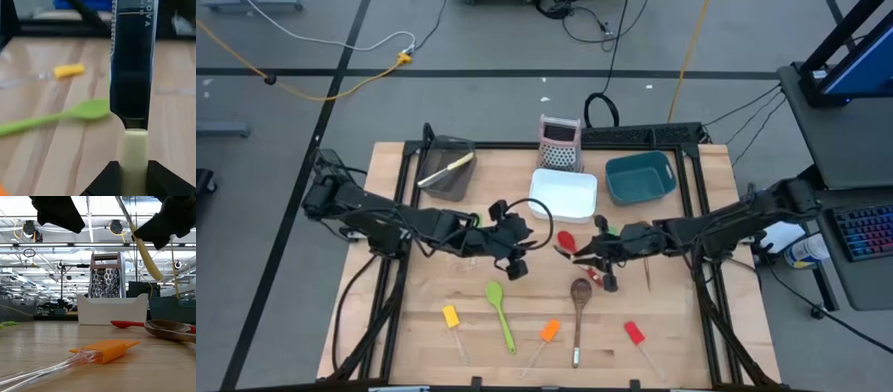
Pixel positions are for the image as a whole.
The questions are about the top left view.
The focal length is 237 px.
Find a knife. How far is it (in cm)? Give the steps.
Location: (132, 84)
Edges: (110, 62), (151, 63)
Apparent span = sqrt((151 - 110)^2 + (63 - 62)^2) = 41 px
True span: about 1.5 cm
Depth = focal length * true span / apparent span = 237 * 1.5 / 41 = 8.7 cm
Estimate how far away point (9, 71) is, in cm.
47.0
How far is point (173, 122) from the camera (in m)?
0.364
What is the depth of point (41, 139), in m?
0.343
